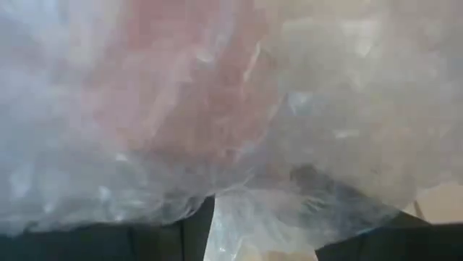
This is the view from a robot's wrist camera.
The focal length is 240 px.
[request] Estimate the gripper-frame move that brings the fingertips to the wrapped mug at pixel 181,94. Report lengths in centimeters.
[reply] The hand-frame displacement from the fingertips to the wrapped mug at pixel 181,94 is 5 centimeters left, 2 centimeters up and 7 centimeters forward.
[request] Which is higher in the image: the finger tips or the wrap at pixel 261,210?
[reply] The finger tips are higher in the image.
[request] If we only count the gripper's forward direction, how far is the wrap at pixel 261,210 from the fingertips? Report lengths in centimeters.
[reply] Roughly 2 centimeters.
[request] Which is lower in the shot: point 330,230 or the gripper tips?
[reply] In the shot, point 330,230 appears lower than the gripper tips.
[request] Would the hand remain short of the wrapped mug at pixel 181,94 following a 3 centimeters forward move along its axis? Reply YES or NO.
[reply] YES
